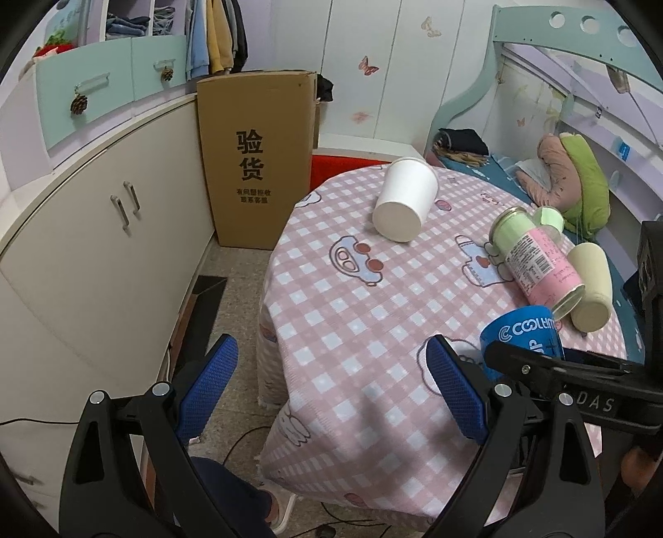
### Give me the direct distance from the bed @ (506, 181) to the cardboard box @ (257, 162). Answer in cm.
Roughly 147.0 centimetres

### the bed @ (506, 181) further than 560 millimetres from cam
Yes

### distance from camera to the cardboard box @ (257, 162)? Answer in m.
Roughly 0.925 metres

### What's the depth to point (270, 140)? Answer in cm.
Roughly 86.2 centimetres

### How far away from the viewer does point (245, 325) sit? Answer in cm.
Roughly 95.7 centimetres

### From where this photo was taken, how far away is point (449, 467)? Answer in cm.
Roughly 11.6 centimetres

